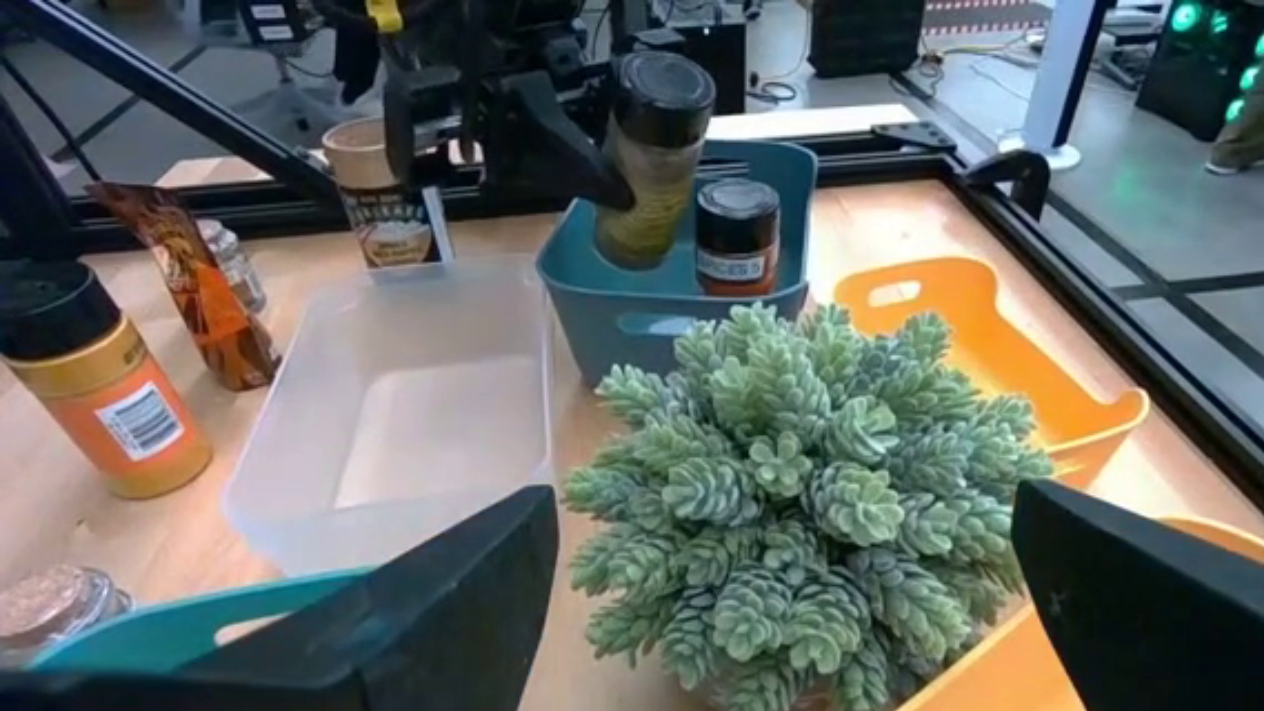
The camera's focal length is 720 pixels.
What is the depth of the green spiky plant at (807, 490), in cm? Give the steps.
Physical size ≈ 10.9 cm
Endpoints: (807, 318), (807, 687)
Apparent size = 687 - 318 = 369 px
Depth = focal length × physical size / apparent size = 720 × 10.9 / 369 = 21.3 cm
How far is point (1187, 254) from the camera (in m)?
2.176
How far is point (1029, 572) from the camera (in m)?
0.102
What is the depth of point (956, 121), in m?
3.043
